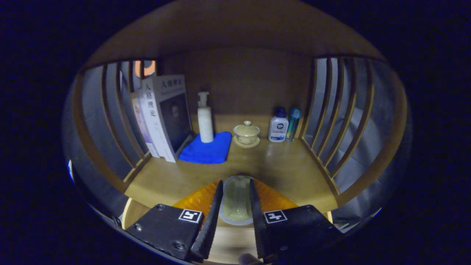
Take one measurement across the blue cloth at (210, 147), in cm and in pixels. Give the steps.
Real size ≈ 13.5 cm
Opposite edges: (184, 147), (229, 147)
Apparent size = 229 - 184 = 45 px
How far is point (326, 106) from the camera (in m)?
0.243
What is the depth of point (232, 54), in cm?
28.7
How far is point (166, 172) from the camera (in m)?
0.260
